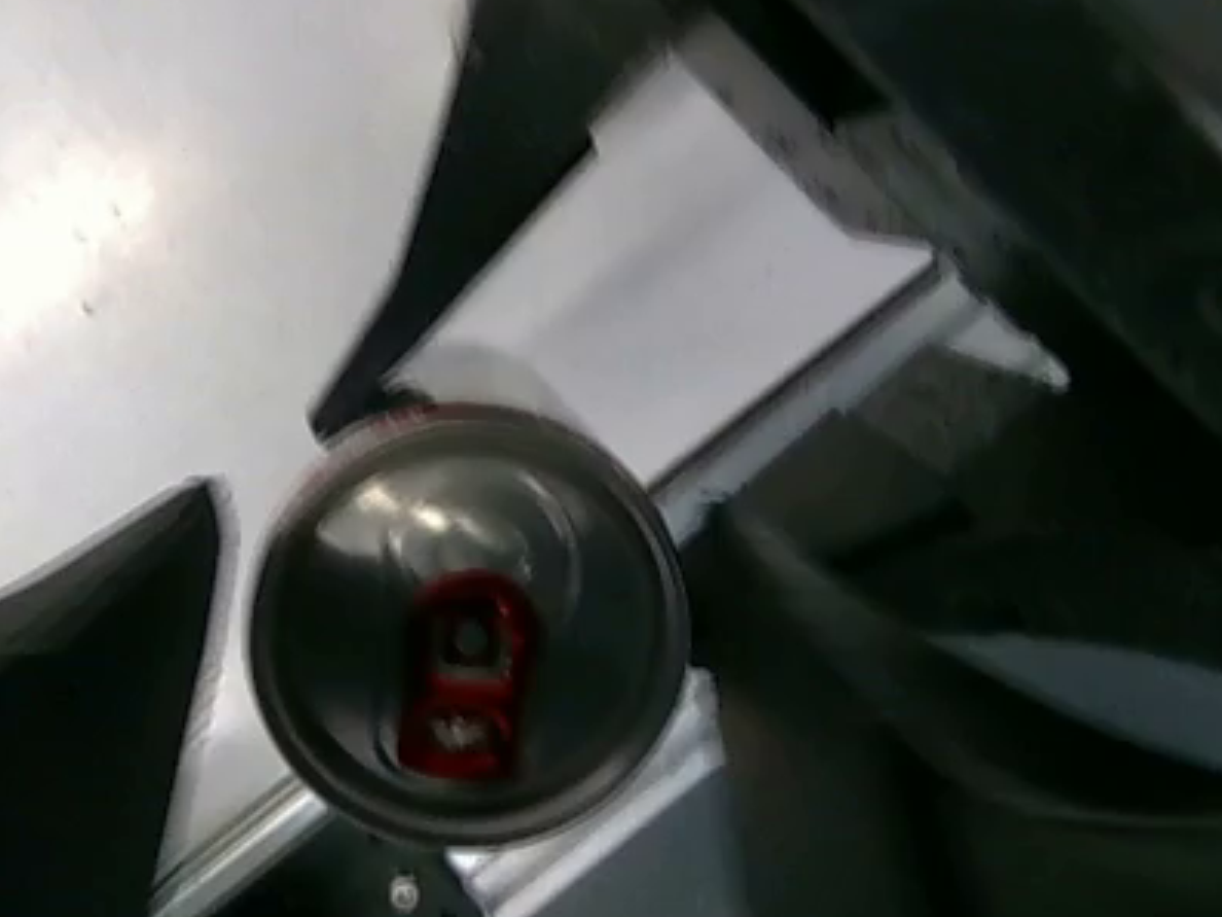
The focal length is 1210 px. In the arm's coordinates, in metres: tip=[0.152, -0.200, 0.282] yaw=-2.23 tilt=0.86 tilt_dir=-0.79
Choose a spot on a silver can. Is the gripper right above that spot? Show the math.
Silver can: pixel (464, 619)
Where the gripper would land: (459, 521)
Offset right in the image ≈ 0.000 m
Offset up in the image ≈ -0.010 m
Image right, in the arm's axes = (cos(yaw), sin(yaw)) = (cos(-2.23), sin(-2.23)) = (-0.612, -0.790)
Image up, in the arm's axes = (-sin(yaw), cos(yaw)) = (0.790, -0.612)
Move = offset right × image right + offset up × image up = 0.000 × (-0.612, -0.790) + (-0.010) × (0.790, -0.612) = (-0.008, 0.006) m
Goal = tip + move = (0.152, -0.200) + (-0.008, 0.006) = (0.144, -0.194) m
Distance to move = √((-0.008)² + 0.006²) = 0.010 m
Lined up (within 0.02 m)? 0.010 < 0.02, so yes
